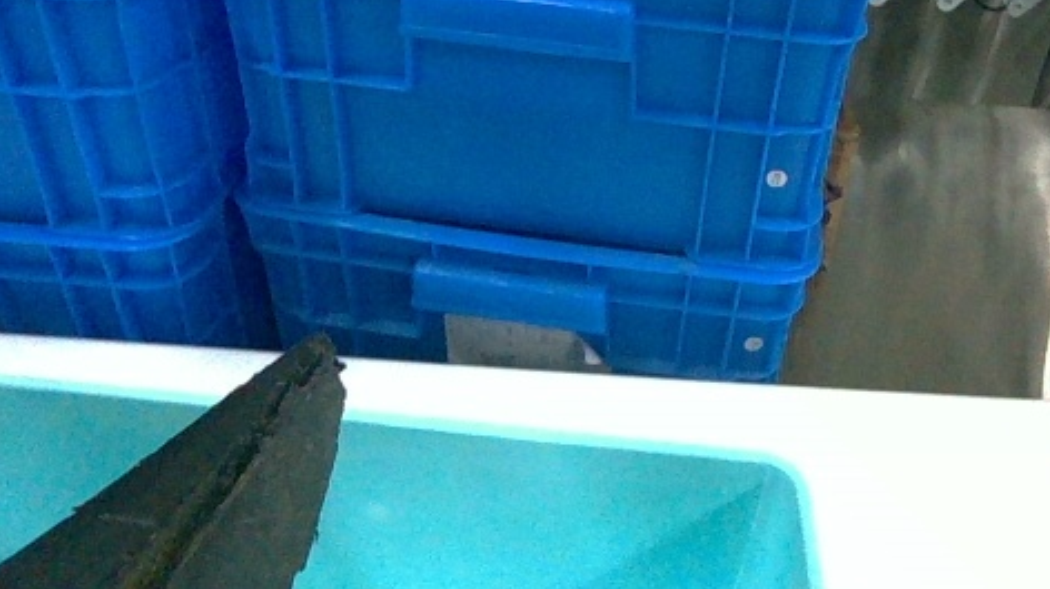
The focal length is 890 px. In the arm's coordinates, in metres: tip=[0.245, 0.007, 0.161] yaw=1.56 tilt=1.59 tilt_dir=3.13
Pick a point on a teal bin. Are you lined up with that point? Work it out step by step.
Teal bin: at (488, 556)
Going straight down, the gripper lands at: (680, 584)
Gap right in the picture ≈ -0.048 m
Gap up in the picture ≈ 0.129 m
Picture right, in the arm's axes = (cos(yaw), sin(yaw)) = (cos(1.56), sin(1.56)) = (0.011, 1.000)
Picture up, in the arm's axes = (-sin(yaw), cos(yaw)) = (-1.000, 0.011)
Move = gap right × picture right + gap up × picture up = -0.048 × (0.011, 1.000) + 0.129 × (-1.000, 0.011) = (-0.130, -0.047) m
Target = tip + move = (0.245, 0.007) + (-0.130, -0.047) = (0.115, -0.040) m
Length of the move = √((-0.130)² + (-0.047)²) = 0.138 m
Lined up (within 0.02 m)? 0.138 ≥ 0.02, so no
